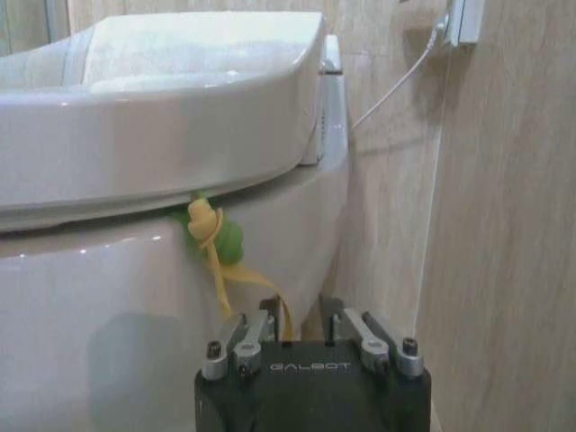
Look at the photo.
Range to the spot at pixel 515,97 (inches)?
Around 16.6in.

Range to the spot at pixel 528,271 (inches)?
Around 14.1in.

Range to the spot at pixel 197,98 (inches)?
Around 7.1in.

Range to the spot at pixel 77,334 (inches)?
Around 6.9in.

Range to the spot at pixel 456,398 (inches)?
Around 20.0in.

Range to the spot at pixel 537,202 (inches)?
Around 14.0in.

